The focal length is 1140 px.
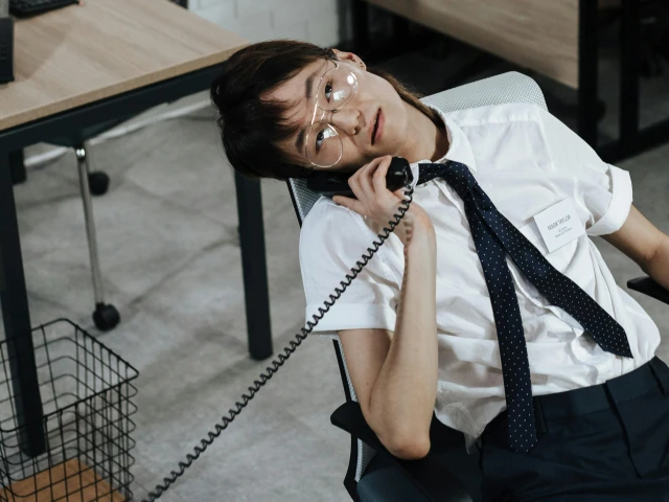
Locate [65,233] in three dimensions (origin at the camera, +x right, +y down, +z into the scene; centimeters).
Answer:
(-79, -5, 337)

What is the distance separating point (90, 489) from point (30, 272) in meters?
0.94

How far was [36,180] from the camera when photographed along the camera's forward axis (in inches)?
144

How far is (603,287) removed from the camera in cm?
171

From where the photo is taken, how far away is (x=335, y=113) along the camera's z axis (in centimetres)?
156

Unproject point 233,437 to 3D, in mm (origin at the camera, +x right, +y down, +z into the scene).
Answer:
(-228, 422, 2589)

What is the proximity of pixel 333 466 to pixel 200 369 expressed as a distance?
50 centimetres

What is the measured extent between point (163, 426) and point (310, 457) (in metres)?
0.37

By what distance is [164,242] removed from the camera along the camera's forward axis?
10.9 ft

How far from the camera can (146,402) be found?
2708 mm

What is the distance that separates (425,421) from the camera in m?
1.47

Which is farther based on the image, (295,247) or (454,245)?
(295,247)

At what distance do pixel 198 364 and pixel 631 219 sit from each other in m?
1.36

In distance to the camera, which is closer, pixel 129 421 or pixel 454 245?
pixel 454 245

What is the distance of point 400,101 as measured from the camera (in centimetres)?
163

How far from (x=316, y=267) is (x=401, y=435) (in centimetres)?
27

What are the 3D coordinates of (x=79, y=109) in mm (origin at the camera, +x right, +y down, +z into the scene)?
(-494, -275, 2234)

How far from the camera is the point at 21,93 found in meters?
2.22

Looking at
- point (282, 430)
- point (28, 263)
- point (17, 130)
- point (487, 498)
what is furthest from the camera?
point (28, 263)

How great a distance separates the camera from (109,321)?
2.93 m

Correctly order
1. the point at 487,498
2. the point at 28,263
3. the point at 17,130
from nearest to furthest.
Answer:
the point at 487,498 → the point at 17,130 → the point at 28,263

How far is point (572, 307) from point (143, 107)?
3.52 feet

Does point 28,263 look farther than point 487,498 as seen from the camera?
Yes
